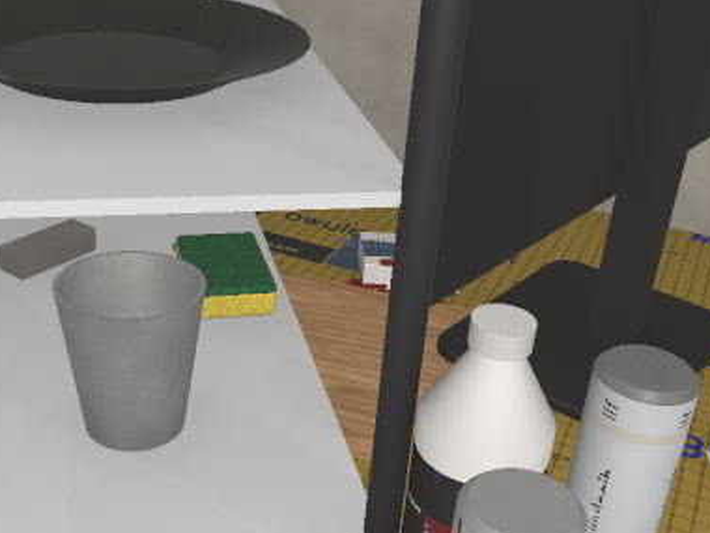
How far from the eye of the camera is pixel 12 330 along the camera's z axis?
2.362ft

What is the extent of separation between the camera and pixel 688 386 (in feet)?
1.592

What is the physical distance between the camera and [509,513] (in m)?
0.389

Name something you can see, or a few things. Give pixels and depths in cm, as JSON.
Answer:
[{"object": "monitor", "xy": [606, 94], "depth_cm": 63.2}, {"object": "block", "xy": [45, 249], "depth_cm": 79.8}, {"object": "plate", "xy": [103, 42], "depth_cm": 63.6}]

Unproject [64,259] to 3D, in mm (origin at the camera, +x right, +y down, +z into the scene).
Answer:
(-241, -6, 819)

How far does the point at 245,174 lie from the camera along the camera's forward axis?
465mm

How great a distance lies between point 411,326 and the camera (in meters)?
0.486

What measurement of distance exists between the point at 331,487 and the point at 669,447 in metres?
0.202

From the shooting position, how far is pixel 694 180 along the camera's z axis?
984mm

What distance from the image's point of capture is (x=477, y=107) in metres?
0.504

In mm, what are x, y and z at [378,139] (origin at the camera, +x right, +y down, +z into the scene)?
(12, -67, 524)

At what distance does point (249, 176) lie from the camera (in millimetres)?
464

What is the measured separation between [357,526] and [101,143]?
0.835ft
